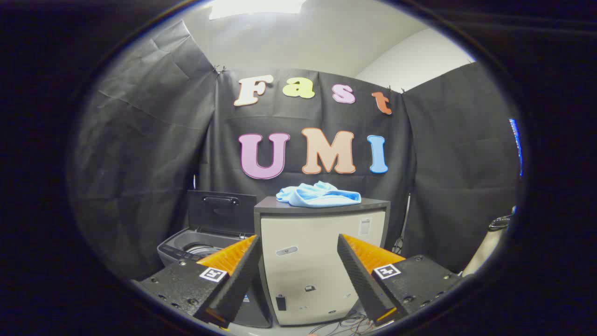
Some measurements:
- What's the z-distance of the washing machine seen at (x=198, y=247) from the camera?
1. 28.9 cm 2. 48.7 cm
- 2
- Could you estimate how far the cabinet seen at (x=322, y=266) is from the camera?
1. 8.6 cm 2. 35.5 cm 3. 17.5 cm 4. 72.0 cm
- 2
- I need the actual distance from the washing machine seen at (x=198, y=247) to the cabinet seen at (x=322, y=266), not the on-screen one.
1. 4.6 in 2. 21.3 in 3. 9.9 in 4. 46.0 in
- 2
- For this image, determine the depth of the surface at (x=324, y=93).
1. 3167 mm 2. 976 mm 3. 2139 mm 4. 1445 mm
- 2
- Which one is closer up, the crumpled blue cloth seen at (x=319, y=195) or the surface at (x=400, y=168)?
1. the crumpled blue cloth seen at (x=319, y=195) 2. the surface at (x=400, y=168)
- 1
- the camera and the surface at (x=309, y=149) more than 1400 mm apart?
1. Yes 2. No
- 2
